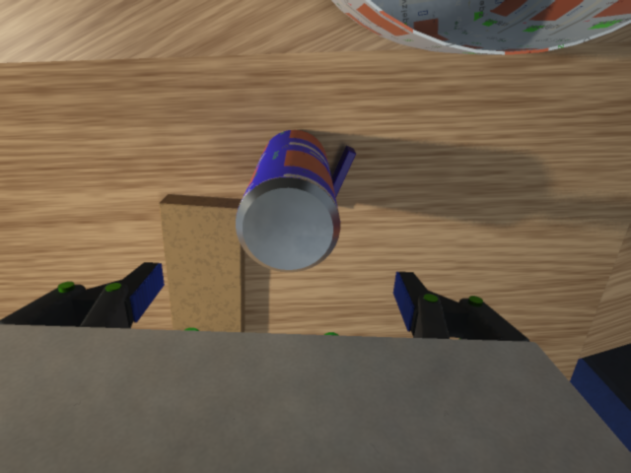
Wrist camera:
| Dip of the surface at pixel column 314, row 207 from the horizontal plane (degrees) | 0 |
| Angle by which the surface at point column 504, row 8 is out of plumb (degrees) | 12 |
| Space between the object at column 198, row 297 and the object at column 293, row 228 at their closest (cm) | 2.8 |
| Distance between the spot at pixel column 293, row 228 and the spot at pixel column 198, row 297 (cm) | 18.7 |
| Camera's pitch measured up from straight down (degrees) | 26 |
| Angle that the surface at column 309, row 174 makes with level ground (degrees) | 90 |
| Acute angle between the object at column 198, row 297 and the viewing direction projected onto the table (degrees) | 8 |
